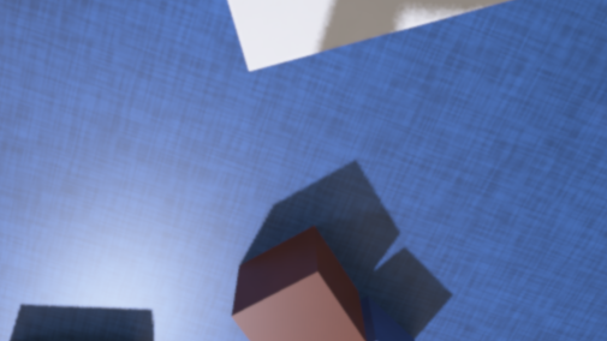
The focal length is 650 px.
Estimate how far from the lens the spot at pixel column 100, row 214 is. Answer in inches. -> The depth is 10.5in.
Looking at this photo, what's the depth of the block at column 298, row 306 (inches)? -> About 9.5in.
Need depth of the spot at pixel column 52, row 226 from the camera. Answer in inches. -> It's about 10.5in away.
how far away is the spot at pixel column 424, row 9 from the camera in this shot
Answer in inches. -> I'd estimate 6.8in.
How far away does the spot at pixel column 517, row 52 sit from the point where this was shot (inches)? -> Roughly 9.6in.
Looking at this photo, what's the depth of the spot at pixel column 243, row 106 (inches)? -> Maybe 9.8in.
